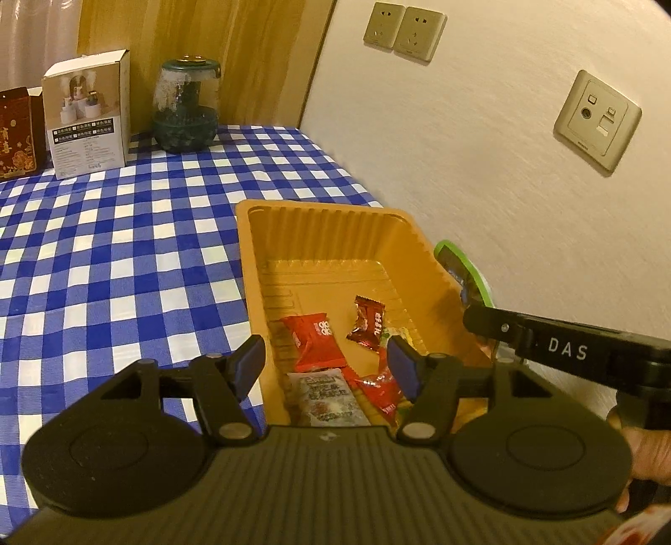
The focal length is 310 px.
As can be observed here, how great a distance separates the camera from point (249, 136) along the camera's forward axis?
590 millimetres

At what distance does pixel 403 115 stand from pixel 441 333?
0.333 metres

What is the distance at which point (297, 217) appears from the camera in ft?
1.103

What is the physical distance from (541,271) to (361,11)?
0.540m

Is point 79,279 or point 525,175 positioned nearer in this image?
point 79,279

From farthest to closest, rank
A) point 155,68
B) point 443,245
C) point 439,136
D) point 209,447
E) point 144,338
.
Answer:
1. point 155,68
2. point 439,136
3. point 144,338
4. point 443,245
5. point 209,447

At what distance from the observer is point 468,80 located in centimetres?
32.9

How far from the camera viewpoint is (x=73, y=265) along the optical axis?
0.873 feet

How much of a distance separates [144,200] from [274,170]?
0.225 metres

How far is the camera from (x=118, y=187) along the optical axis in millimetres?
379

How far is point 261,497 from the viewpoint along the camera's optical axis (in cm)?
4.1

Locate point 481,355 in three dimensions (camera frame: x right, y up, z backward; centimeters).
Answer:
(14.5, -8.5, -25.7)

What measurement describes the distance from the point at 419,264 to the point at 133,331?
306mm

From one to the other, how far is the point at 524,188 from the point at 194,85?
49.8 centimetres

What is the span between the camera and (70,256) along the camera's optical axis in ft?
0.895

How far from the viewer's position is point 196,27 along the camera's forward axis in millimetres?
415

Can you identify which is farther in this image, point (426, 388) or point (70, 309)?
point (70, 309)

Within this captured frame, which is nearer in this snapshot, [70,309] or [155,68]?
[70,309]

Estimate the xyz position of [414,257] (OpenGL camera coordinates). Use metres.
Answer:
(0.103, 0.008, -0.352)

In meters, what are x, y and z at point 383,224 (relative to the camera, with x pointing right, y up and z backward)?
(0.070, 0.048, -0.377)

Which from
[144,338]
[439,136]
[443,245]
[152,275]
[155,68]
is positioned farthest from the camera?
[155,68]

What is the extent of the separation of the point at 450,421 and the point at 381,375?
19.6 cm

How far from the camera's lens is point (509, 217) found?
0.329 metres
